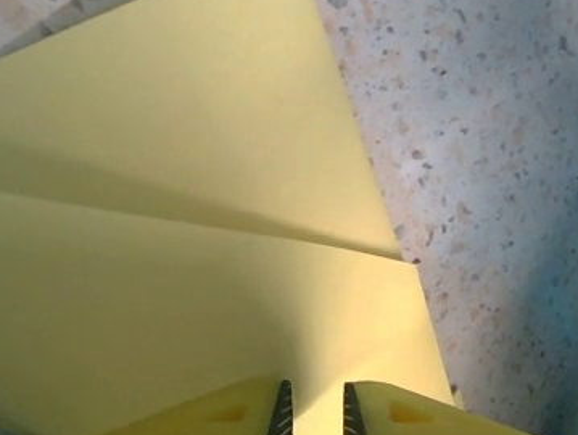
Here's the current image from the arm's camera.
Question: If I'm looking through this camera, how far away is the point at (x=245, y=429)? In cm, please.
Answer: Approx. 7.5 centimetres.

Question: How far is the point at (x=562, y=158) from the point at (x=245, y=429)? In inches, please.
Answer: Approx. 4.3 inches.

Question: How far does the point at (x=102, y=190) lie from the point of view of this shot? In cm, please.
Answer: Approx. 7.6 centimetres.

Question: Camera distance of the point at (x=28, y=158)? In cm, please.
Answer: Approx. 7.0 centimetres.

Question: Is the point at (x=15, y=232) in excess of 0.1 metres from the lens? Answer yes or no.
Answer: No.

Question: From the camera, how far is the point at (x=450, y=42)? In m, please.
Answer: Approx. 0.116 metres.

